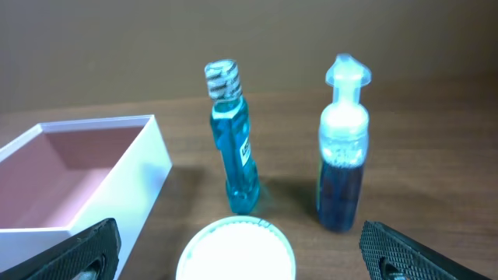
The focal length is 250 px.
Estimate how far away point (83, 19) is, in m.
0.542
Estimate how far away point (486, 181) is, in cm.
30.2
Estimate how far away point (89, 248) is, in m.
0.075
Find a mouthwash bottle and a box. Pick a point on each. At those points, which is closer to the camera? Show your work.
Mouthwash bottle: at (230, 123), depth ≈ 23.7 cm
Box: at (85, 167), depth ≈ 42.1 cm
Comparison: 23.7 < 42.1
Closer: mouthwash bottle
